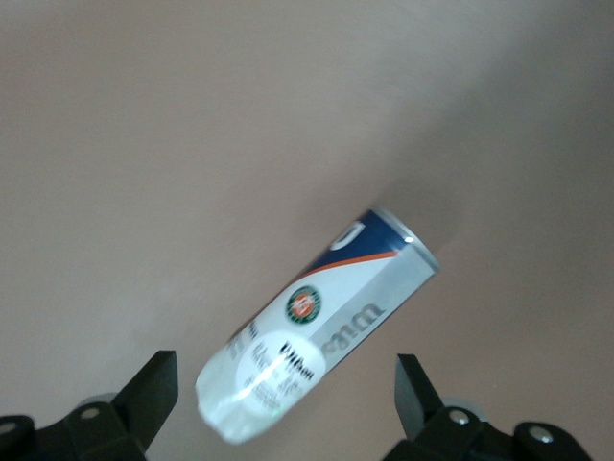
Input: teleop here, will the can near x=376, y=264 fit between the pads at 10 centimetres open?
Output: yes
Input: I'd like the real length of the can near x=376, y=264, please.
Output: 21.1 centimetres
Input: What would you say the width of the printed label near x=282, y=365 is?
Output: 6.9 centimetres
